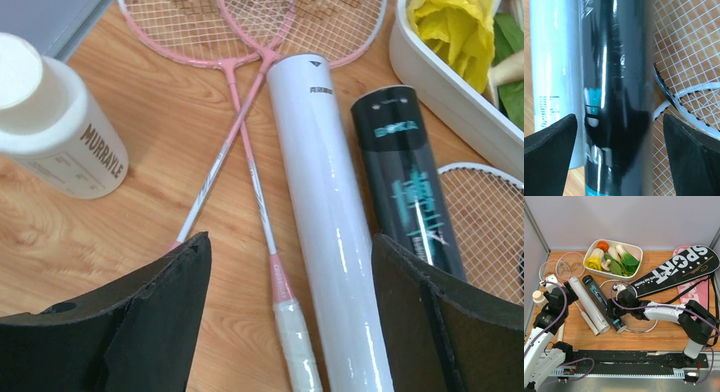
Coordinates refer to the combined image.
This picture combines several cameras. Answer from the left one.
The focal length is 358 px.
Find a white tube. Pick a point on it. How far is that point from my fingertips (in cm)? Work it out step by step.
Where the fingertips would meet: pixel (291, 239), depth ~ 14.9 cm
White tube: pixel (326, 186), depth ~ 31.6 cm
Forward = object depth - fingertip depth = 31.6 - 14.9 = 16.7 cm
Right of the fingertips ~ 3.0 cm
Down from the fingertips ~ -2.8 cm
Total distance = sqrt(forward**2 + right**2 + down**2) = sqrt(16.7**2 + 3.0**2 + (-2.8)**2) = 17.2 cm
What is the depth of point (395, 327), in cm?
11.4
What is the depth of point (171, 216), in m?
0.34
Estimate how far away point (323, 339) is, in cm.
29.6
